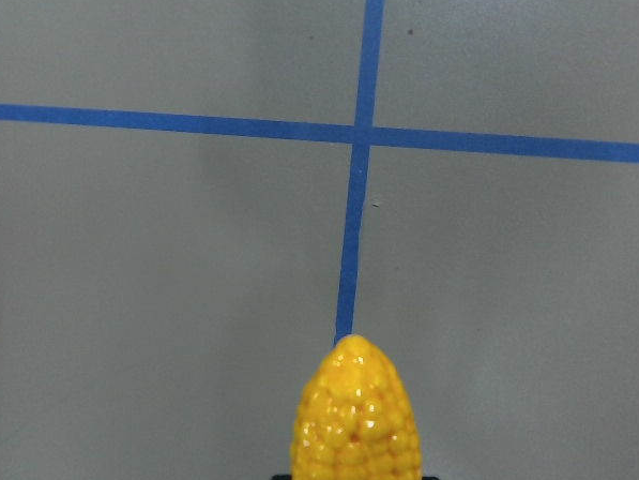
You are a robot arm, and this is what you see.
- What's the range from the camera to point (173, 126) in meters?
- 0.291 m.
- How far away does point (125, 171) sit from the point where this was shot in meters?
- 0.298 m.
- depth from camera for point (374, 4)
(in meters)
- 0.270 m.
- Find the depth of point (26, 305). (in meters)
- 0.315 m.
